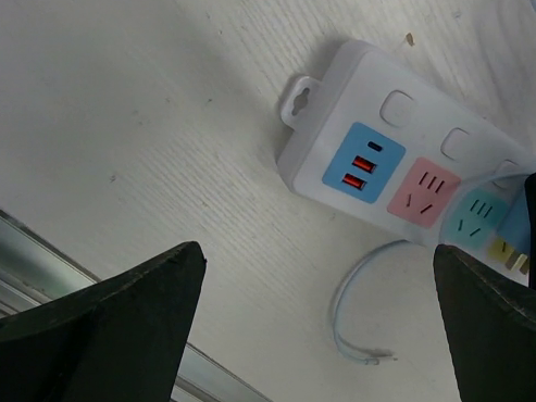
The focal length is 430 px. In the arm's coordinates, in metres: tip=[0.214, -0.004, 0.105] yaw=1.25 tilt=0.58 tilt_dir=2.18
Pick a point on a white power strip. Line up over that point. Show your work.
White power strip: pixel (382, 147)
Where the gripper would land: (260, 168)
Offset right in the image ≈ 0.054 m
Offset up in the image ≈ 0.016 m
Image right, in the arm's axes = (cos(yaw), sin(yaw)) = (cos(1.25), sin(1.25)) = (0.315, 0.949)
Image up, in the arm's axes = (-sin(yaw), cos(yaw)) = (-0.949, 0.315)
Move = offset right × image right + offset up × image up = 0.054 × (0.315, 0.949) + 0.016 × (-0.949, 0.315) = (0.002, 0.056) m
Goal = tip + move = (0.214, -0.004) + (0.002, 0.056) = (0.216, 0.052) m
Length of the move = √(0.002² + 0.056²) = 0.056 m
Lined up before the move (within 0.02 m)? 0.056 ≥ 0.02, so no
